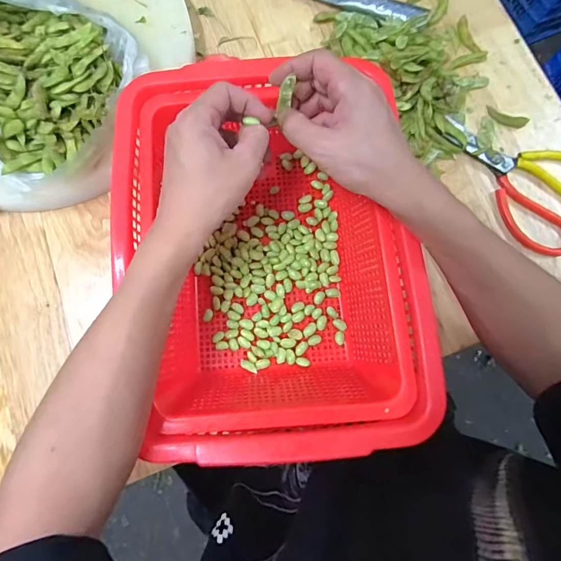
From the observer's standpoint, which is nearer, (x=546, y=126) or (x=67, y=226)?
(x=67, y=226)

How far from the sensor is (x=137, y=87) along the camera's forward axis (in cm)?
34.2

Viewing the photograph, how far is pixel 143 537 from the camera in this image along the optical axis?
3.568ft

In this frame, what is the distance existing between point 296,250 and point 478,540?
26.5cm

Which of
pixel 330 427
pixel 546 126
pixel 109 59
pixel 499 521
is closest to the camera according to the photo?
pixel 499 521

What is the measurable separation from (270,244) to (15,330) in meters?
0.287

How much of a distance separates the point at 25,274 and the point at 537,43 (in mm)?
1818

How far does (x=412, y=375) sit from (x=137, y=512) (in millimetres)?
1060

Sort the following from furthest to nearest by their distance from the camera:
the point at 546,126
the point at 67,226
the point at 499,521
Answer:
the point at 546,126
the point at 67,226
the point at 499,521

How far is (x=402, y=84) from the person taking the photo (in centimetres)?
43.3

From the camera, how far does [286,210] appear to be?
0.428 m

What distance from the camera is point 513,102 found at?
472mm

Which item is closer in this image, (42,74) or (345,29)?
(42,74)

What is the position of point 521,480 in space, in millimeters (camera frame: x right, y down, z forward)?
(171, 139, 315)

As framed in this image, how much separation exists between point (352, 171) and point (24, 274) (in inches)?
14.38

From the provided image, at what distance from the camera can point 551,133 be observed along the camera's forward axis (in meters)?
0.469

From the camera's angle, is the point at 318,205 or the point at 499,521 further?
the point at 318,205

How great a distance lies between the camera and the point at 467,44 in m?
0.472

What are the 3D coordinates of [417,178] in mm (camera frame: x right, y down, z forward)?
(101, -79, 294)

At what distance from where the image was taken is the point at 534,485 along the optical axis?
0.305m

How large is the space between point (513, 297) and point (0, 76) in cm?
50.8

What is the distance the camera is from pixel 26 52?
0.369 meters

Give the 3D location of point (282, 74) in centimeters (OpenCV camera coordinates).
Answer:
(0.1, -17.3, 30.8)
